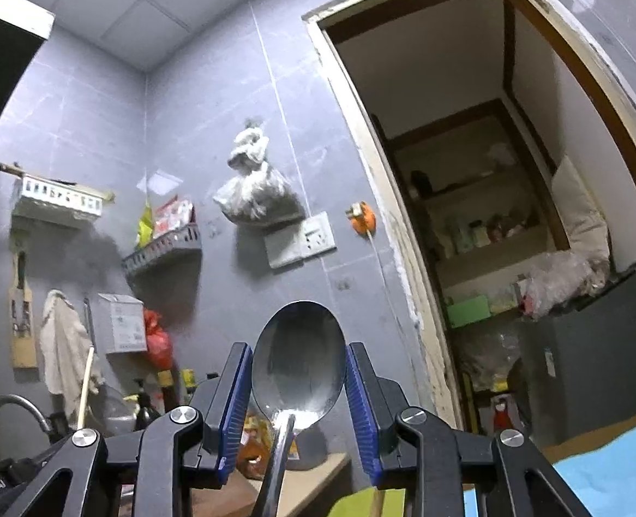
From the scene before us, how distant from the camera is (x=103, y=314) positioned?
2.480 ft

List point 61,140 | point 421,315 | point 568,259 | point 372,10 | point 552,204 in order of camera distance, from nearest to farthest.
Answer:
point 421,315, point 61,140, point 372,10, point 568,259, point 552,204

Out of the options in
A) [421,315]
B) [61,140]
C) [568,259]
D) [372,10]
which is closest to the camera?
[421,315]

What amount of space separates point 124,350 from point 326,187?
66.5 cm

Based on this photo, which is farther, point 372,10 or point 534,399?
point 534,399

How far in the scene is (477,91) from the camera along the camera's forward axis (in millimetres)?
1756

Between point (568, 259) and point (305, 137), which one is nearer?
point (305, 137)

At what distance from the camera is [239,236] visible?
2.851ft

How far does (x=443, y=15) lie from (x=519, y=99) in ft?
2.18

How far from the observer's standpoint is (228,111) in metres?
0.96

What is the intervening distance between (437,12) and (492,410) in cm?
197.7

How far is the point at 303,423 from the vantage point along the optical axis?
98mm

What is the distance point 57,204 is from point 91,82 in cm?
66.0

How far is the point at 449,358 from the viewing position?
26.44 inches

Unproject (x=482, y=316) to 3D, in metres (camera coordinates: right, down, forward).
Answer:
(0.878, 0.303, 1.615)

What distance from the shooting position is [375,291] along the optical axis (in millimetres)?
708

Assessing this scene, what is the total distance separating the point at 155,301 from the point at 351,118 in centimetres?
79.7

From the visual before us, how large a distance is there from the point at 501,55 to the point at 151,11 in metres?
1.75

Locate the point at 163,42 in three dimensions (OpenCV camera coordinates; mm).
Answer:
(-654, -954, 1129)

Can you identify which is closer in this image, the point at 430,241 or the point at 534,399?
the point at 534,399

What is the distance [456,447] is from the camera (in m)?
0.07

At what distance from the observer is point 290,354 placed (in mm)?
112

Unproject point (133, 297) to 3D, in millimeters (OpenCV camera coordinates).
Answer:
(-558, 119, 908)
